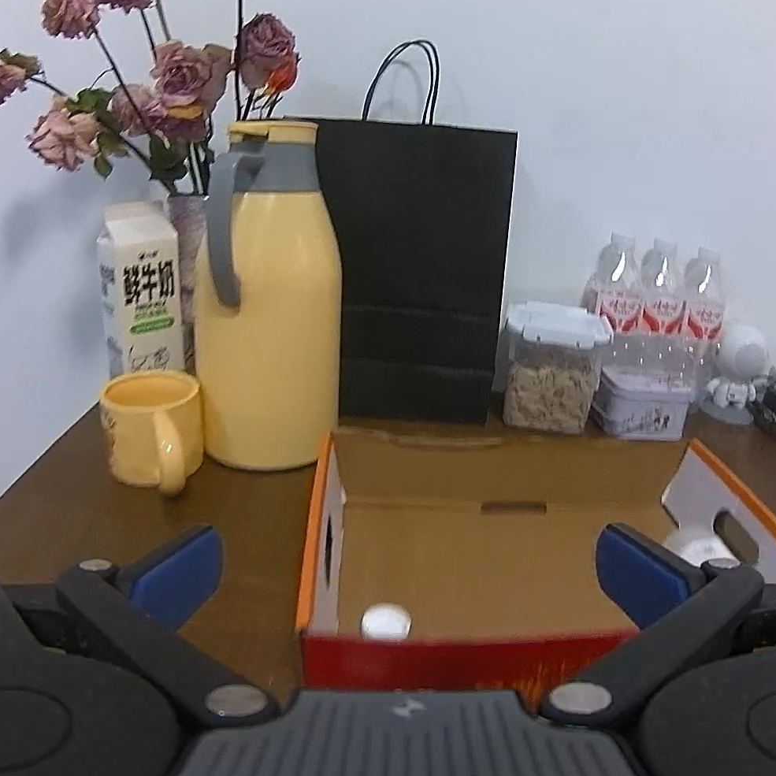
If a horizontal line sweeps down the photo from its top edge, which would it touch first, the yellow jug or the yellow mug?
the yellow jug
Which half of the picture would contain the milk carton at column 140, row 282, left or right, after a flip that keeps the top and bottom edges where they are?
right
